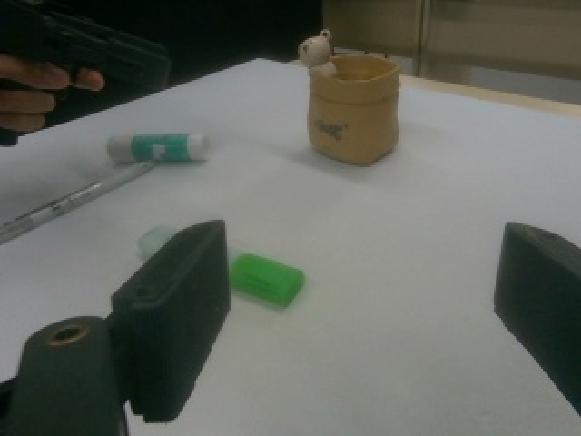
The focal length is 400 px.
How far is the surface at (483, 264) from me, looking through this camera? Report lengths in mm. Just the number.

237

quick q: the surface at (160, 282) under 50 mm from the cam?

No.

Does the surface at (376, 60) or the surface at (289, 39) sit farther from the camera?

surface at (289, 39)

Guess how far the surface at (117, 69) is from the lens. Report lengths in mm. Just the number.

294

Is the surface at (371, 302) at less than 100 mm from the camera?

No.

